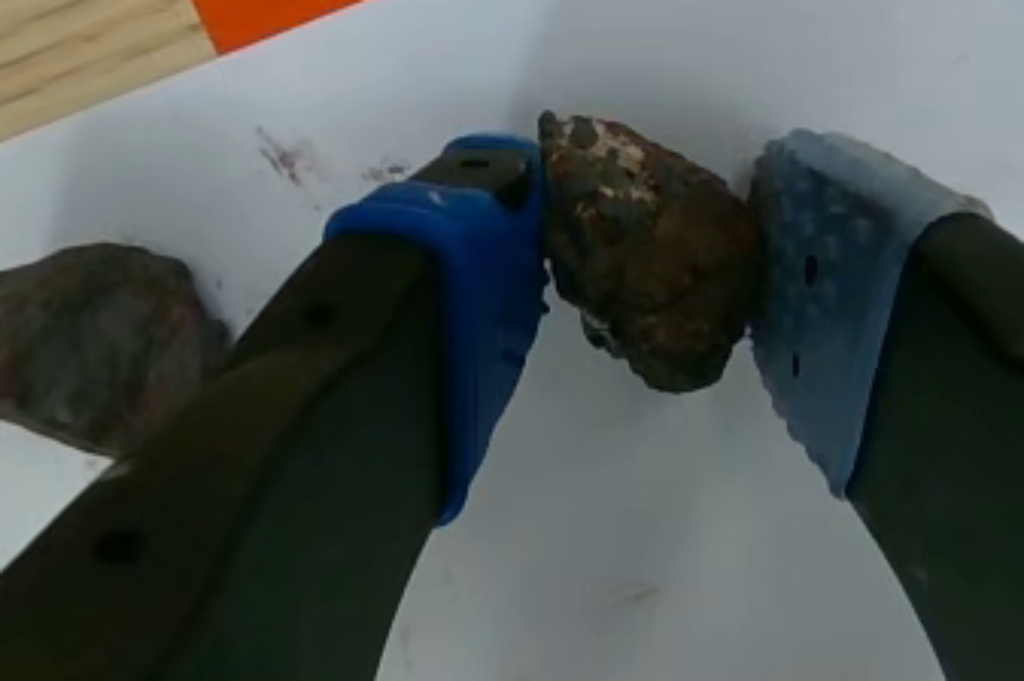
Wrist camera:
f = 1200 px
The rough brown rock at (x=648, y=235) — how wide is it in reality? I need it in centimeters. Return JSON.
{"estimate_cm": 2.2}
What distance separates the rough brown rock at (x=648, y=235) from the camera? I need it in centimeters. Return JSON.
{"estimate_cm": 12.3}
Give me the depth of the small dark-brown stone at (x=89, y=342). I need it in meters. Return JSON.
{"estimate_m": 0.111}
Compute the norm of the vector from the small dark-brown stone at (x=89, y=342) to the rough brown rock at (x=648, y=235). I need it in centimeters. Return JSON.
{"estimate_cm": 5.5}
